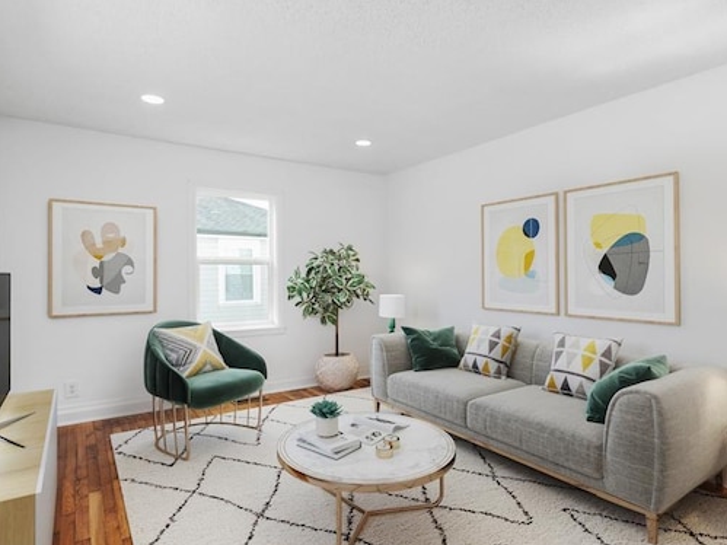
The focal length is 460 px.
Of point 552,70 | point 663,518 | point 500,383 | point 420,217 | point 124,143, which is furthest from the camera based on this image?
point 420,217

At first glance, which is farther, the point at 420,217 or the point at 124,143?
the point at 420,217

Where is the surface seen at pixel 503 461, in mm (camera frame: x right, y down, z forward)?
(941, 1266, 3021)

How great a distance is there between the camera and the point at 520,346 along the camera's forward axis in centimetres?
358

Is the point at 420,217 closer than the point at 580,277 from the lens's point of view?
No

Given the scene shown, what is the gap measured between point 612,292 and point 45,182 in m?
4.47

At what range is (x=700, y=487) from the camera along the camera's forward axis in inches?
103

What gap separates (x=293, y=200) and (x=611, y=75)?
127 inches

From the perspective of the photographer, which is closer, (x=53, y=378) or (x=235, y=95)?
(x=235, y=95)

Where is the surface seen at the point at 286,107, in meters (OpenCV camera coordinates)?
(-0.56, -1.21, 3.45)

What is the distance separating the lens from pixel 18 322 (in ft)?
12.4

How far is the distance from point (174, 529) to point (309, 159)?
12.0 ft

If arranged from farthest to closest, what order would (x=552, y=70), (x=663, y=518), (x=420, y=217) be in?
(x=420, y=217), (x=552, y=70), (x=663, y=518)

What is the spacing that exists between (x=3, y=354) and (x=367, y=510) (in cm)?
190

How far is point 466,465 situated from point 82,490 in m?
2.32

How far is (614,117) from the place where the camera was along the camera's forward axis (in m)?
3.23

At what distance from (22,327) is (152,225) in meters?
1.28

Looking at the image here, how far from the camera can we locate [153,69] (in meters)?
2.85

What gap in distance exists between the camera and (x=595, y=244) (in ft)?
10.9

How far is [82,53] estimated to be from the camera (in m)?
2.67

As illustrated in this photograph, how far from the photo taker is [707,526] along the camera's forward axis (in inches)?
86.6

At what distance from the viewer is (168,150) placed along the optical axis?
173 inches

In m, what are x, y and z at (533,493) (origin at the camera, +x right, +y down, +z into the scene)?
(0.98, 1.27, 2.57)
